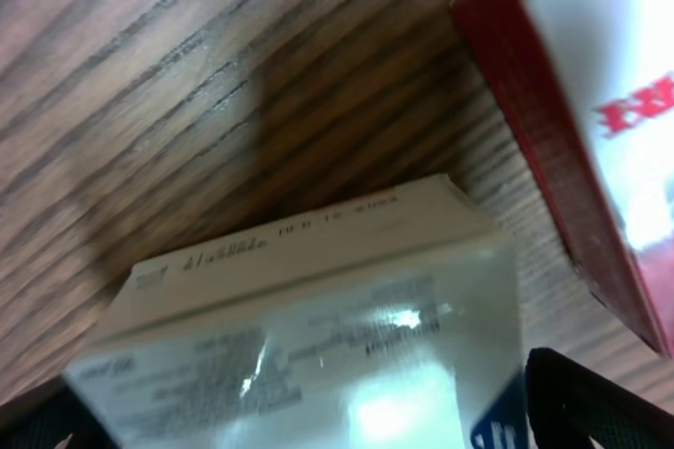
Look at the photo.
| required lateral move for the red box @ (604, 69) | Right. |
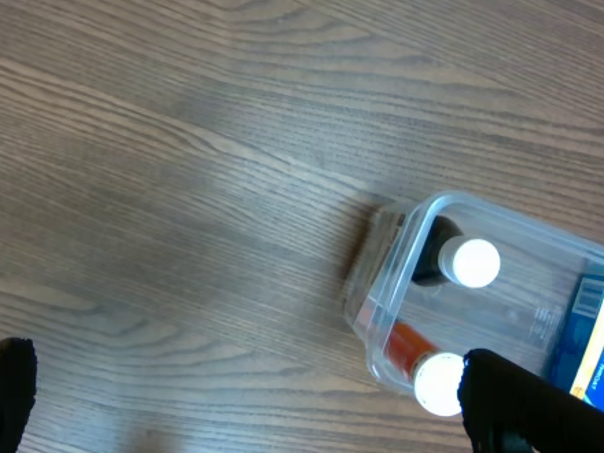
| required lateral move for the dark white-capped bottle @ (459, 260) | Right. |
